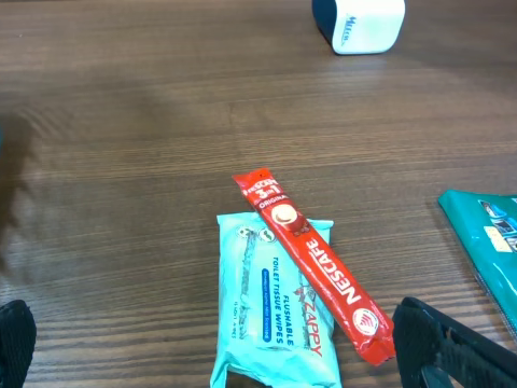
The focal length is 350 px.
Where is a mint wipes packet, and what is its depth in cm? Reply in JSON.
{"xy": [275, 346], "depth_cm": 18.9}
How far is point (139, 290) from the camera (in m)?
0.243
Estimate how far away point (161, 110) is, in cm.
36.8
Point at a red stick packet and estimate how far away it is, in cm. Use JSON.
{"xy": [366, 323], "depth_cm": 19.8}
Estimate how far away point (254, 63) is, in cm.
43.2
